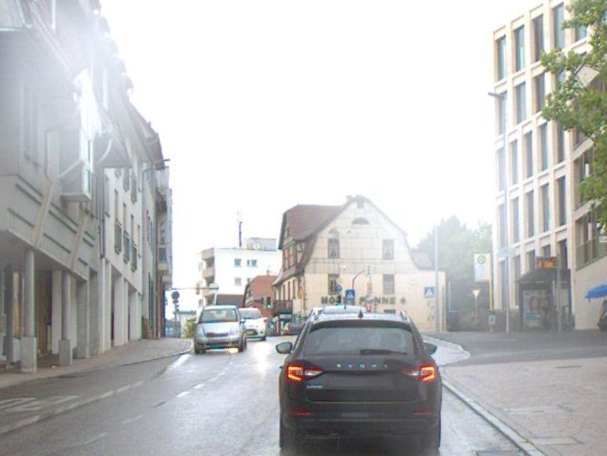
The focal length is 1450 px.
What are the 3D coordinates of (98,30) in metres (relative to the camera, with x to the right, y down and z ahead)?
(-7.43, -6.82, 53.70)

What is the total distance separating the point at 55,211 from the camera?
3948cm

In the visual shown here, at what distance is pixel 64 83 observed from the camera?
37709 mm

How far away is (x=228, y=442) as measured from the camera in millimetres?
16903

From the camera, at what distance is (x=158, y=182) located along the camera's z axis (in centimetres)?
8037

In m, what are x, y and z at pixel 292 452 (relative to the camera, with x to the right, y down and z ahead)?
(-0.12, 2.24, 15.07)

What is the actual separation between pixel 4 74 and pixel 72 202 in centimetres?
679

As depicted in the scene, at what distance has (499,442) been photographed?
55.0 ft

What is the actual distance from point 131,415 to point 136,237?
4061cm

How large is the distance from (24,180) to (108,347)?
56.6 ft

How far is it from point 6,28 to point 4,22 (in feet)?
0.37

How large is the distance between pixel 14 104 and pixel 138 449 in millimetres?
20131

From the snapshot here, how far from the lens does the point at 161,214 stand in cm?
8017

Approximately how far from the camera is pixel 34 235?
37806 millimetres

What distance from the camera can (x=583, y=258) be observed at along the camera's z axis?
232 ft

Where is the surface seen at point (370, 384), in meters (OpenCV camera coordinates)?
(0.68, 1.51, 14.67)

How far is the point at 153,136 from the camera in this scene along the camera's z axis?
223ft
